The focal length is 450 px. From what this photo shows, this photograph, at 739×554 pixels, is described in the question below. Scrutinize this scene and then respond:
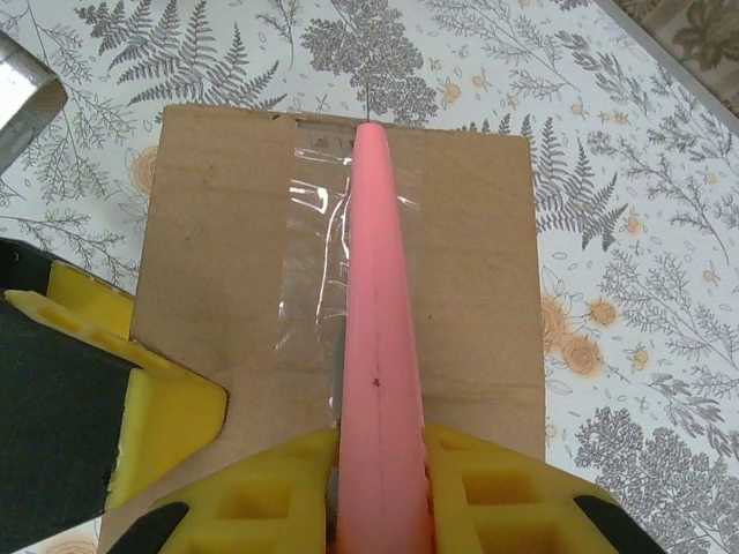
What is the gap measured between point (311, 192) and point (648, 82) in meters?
0.394

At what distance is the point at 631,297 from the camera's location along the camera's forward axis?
14.08 inches

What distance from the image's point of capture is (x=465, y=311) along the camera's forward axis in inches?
6.12

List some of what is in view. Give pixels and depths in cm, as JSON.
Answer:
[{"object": "long pink cutter", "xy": [375, 290], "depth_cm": 8.2}]

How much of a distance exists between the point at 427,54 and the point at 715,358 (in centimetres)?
34.0

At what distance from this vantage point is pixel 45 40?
314 mm

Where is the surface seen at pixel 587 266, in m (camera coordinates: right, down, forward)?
(0.170, -0.008, 0.356)

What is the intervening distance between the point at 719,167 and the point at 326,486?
47.3 centimetres

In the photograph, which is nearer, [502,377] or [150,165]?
[502,377]

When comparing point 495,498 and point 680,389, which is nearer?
point 495,498

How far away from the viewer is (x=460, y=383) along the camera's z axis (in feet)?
0.493

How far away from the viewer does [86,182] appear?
30.1cm

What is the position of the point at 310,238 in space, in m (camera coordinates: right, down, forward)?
(-0.021, -0.013, 0.151)

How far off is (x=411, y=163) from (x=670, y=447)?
32.6 cm

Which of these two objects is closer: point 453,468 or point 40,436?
point 453,468

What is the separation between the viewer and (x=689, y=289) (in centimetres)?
36.9

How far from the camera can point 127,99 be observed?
12.45 inches

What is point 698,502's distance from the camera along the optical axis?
1.100 ft
